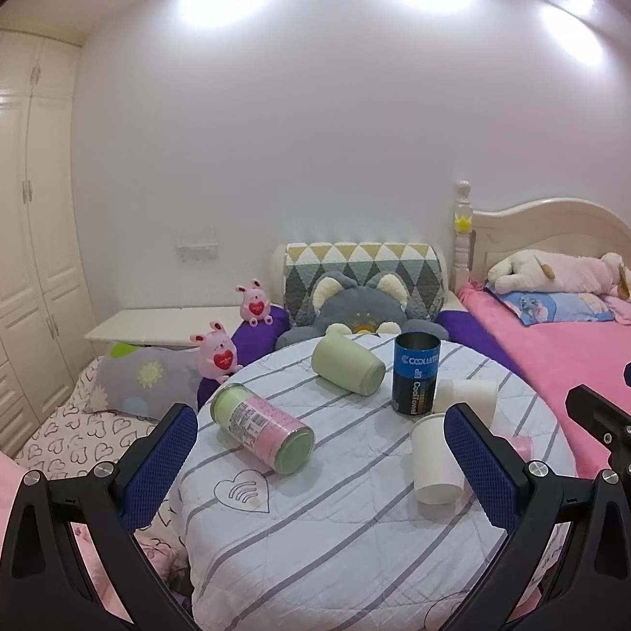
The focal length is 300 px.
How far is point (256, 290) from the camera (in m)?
1.061
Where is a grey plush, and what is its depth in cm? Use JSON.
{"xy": [350, 307], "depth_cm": 108.6}
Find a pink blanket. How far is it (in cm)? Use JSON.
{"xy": [561, 356], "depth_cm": 73.3}
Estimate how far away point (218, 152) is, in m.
1.215
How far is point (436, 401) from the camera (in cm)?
38.1
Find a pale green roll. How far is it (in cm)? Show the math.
Pixel: (340, 360)
Edges: (316, 347), (381, 382)
Apparent span = sqrt((381 - 316)^2 + (382 - 347)^2) = 74 px
Physical span ≈ 11.8 cm
Depth = focal length * physical span / apparent span = 300 * 11.8 / 74 = 47.8 cm
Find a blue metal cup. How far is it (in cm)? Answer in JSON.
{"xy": [415, 367], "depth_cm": 37.6}
